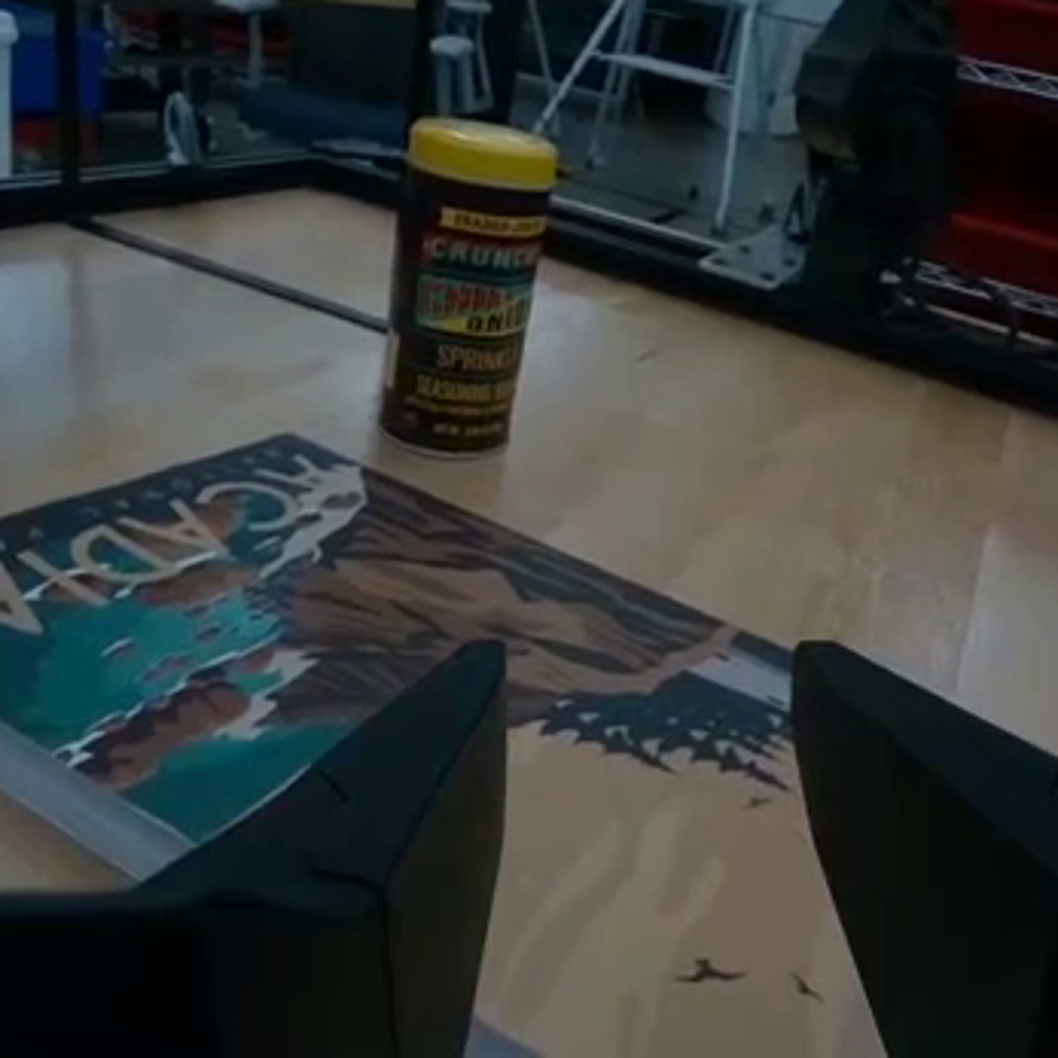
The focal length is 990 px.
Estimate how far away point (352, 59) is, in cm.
305.0
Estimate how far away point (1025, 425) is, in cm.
50.8
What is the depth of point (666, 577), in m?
0.310
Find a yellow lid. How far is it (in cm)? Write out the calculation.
Position in the image: (477, 153)
Edge pixels: (409, 143), (556, 164)
Size in the image = sqrt((556 - 409)^2 + (164 - 143)^2) = 148 px
Real size ≈ 4.8 cm
Distance = focal length * real size / size in the image = 990 * 4.8 / 148 = 32.1 cm
